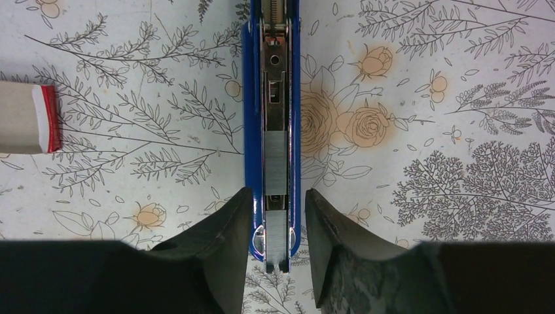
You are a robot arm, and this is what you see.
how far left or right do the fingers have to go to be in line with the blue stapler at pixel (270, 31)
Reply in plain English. It's 0.4 centimeters to the left.
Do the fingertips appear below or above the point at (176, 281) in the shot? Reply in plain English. In the shot, the fingertips are above the point at (176, 281).
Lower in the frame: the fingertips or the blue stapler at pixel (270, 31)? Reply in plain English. In the frame, the fingertips appear lower than the blue stapler at pixel (270, 31).
